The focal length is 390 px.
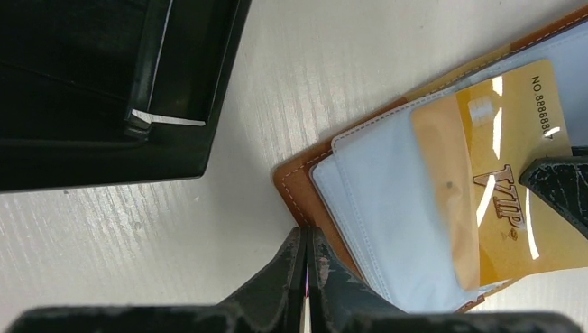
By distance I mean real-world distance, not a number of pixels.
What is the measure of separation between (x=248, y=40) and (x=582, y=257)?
15.7 cm

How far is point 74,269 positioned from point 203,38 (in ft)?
0.31

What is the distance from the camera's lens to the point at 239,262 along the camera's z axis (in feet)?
0.48

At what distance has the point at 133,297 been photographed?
143 mm

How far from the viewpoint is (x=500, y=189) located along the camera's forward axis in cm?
14.7

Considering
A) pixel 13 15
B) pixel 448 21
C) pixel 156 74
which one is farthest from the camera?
pixel 448 21

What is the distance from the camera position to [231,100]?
13.2 centimetres

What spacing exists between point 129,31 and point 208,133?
0.04m

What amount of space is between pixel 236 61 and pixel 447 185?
8.9cm

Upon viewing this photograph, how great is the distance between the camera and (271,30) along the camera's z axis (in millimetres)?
129

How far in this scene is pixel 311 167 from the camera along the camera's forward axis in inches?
5.60

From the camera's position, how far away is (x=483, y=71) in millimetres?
139

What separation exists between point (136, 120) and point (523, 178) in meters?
0.14

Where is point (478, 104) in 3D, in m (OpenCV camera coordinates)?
(0.067, -0.023, 0.140)

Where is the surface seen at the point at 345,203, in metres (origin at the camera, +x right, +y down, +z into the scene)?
(0.019, 0.014, 0.144)

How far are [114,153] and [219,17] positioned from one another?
0.04 m

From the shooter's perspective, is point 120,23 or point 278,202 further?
point 278,202

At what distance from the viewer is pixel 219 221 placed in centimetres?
14.2

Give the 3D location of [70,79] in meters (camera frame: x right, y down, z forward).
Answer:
(-0.067, -0.026, 0.122)

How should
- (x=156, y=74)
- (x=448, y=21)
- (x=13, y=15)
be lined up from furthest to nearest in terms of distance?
(x=448, y=21) → (x=13, y=15) → (x=156, y=74)

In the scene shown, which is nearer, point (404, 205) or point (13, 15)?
point (13, 15)

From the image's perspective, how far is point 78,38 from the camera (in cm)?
12.0
